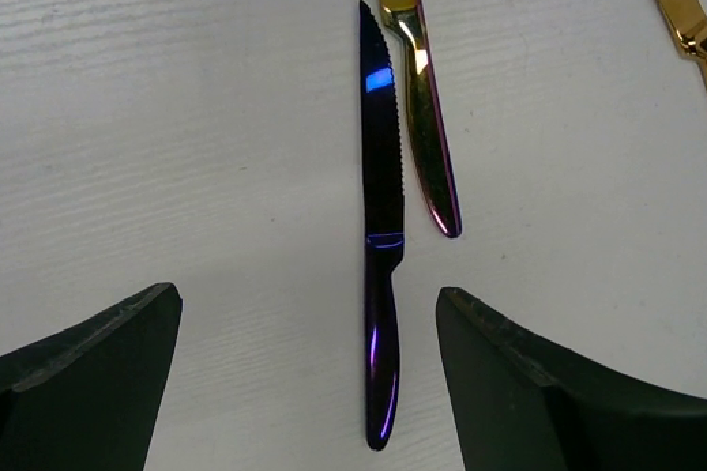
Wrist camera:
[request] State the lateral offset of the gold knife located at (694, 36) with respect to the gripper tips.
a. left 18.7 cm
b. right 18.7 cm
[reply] b
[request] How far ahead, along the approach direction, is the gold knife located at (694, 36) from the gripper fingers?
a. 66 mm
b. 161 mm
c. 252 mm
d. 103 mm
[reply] b
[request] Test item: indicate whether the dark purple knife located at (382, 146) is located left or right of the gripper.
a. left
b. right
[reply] b
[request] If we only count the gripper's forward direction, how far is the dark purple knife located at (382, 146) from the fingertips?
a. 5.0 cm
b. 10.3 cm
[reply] b
